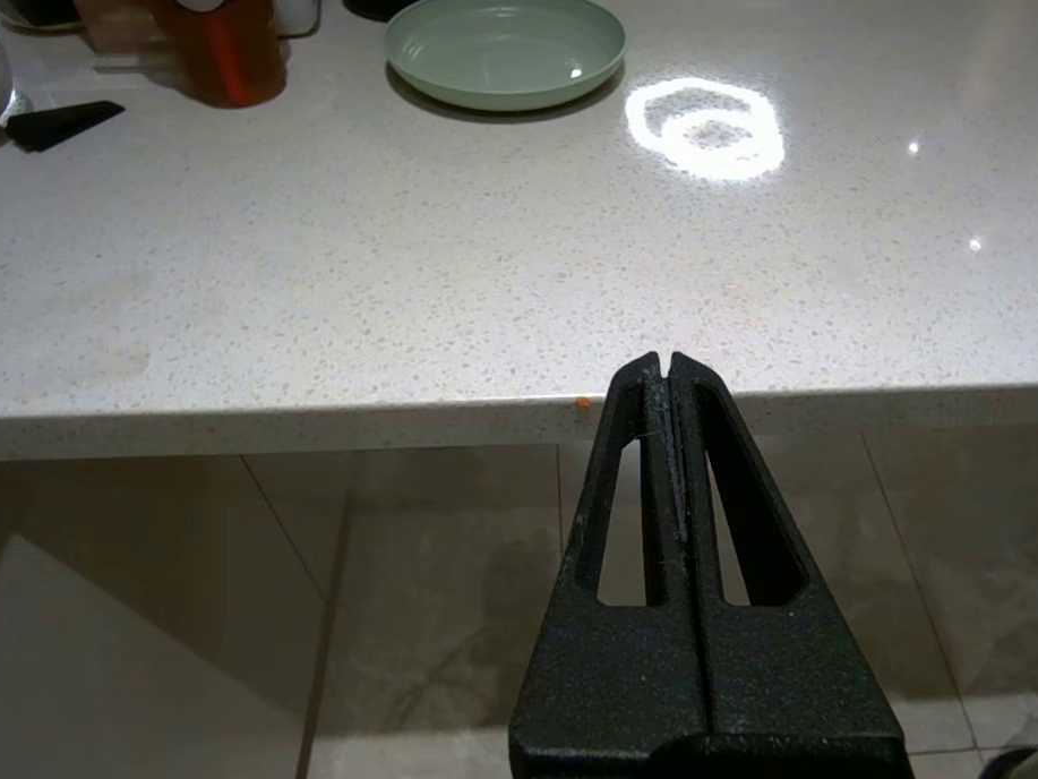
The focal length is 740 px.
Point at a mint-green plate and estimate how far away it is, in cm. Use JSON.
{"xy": [492, 54], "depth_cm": 62.9}
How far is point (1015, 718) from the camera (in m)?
1.144
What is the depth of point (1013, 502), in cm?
140.5
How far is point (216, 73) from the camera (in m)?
0.550
